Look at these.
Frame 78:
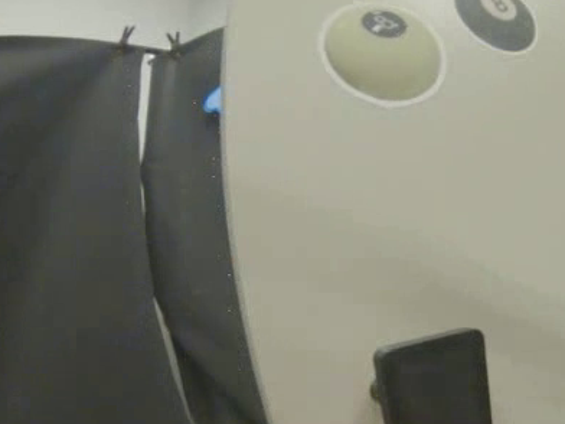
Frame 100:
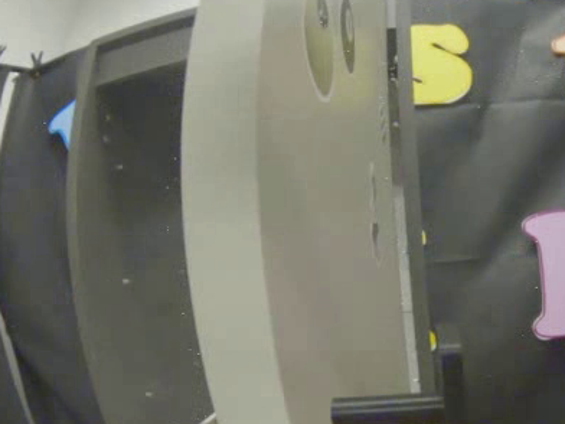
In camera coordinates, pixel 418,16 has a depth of 38.7 inches.
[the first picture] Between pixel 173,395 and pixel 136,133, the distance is 28.8 inches.
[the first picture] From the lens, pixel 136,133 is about 45.4 inches away.
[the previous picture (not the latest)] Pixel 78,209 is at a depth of 39.9 inches.
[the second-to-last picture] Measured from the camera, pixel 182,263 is 42.5 inches away.
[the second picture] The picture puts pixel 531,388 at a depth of 31.9 inches.
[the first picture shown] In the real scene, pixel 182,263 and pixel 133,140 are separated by 15.2 inches, point to point.
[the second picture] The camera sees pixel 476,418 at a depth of 33.3 inches.
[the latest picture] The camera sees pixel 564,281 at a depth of 32.1 inches.
